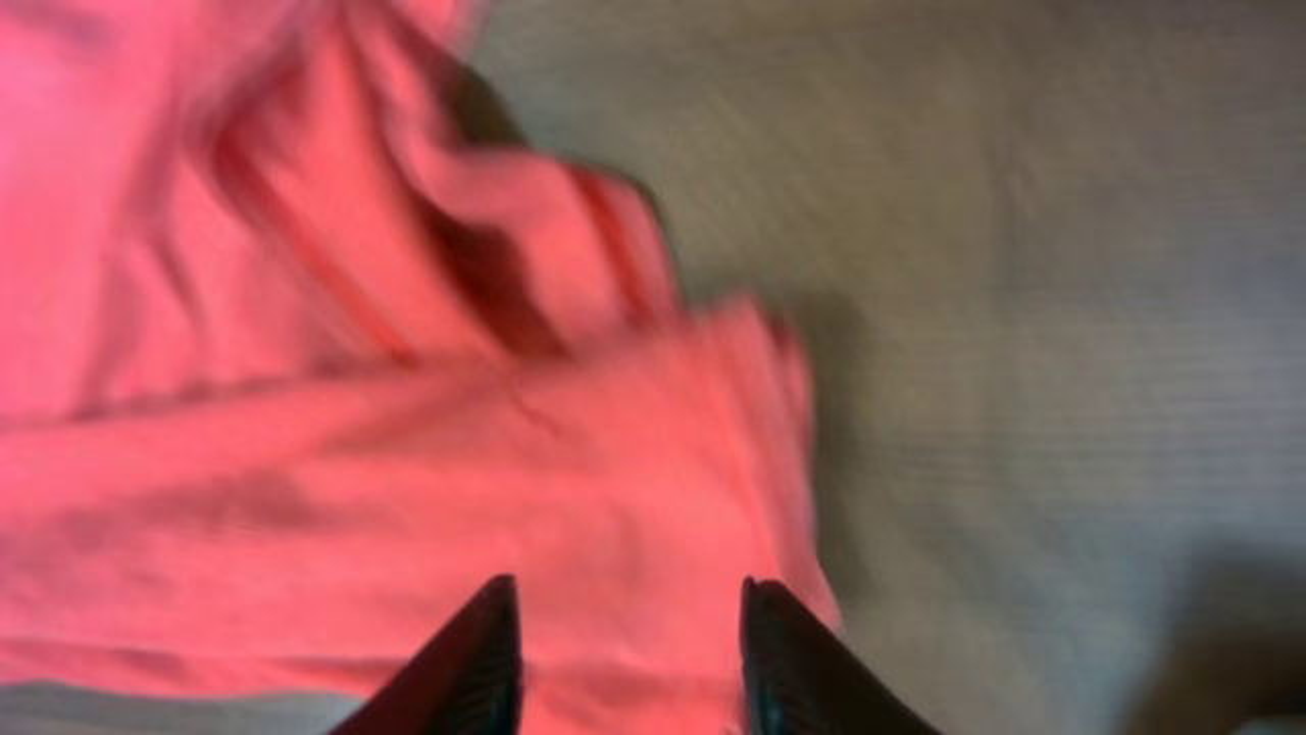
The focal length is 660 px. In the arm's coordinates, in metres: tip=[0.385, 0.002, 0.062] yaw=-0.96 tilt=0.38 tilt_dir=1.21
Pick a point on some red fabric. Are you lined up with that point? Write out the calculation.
Red fabric: pixel (374, 395)
Where the gripper would land: (709, 478)
Gap right in the picture ~ -0.095 m
Gap up in the picture ~ 0.016 m
Picture right, in the arm's axes = (cos(yaw), sin(yaw)) = (cos(-0.96), sin(-0.96)) = (0.574, -0.819)
Picture up, in the arm's axes = (-sin(yaw), cos(yaw)) = (0.819, 0.574)
Move = gap right * picture right + gap up * picture up = -0.095 * (0.574, -0.819) + 0.016 * (0.819, 0.574) = (-0.041, 0.087) m
Target = tip + move = (0.385, 0.002) + (-0.041, 0.087) = (0.344, 0.089) m
Length of the move = sqrt((-0.041)**2 + 0.087**2) = 0.096 m
Lined up (within 0.02 m)? 0.096 >= 0.02, so no
